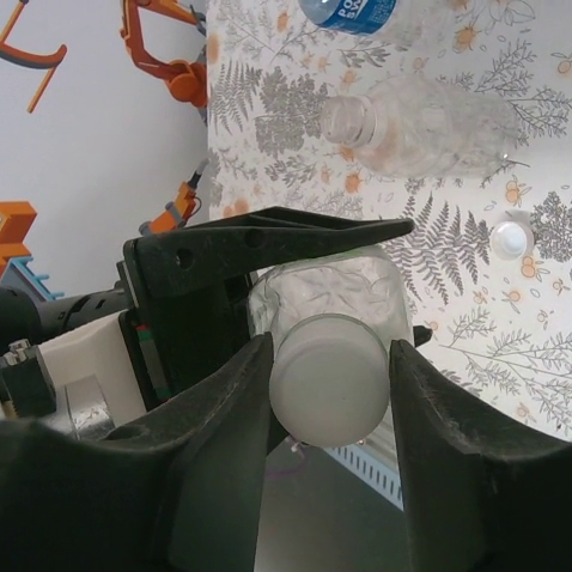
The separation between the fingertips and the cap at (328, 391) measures 2.1 centimeters.
